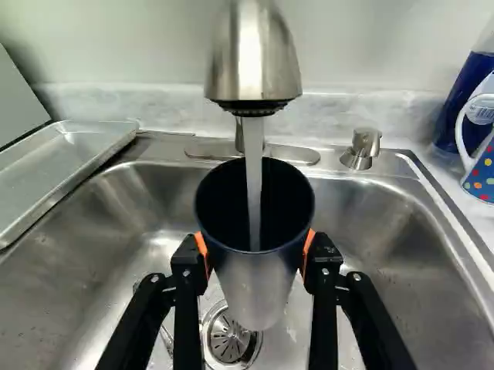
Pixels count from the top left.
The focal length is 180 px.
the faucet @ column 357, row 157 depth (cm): 31.9
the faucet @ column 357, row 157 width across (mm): 45
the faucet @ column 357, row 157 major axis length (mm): 68
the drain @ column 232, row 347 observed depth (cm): 32.1
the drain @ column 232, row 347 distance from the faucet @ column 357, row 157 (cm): 39.8
